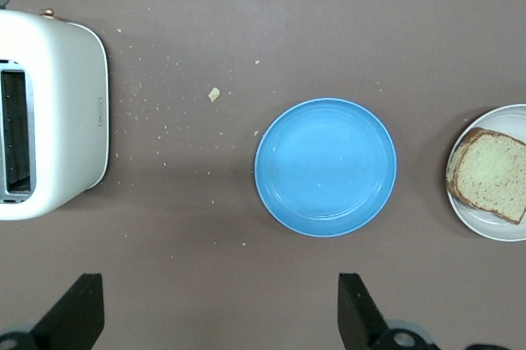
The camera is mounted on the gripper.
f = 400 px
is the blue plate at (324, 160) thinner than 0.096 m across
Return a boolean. False
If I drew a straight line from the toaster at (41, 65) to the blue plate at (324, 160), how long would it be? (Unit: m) 0.377 m.
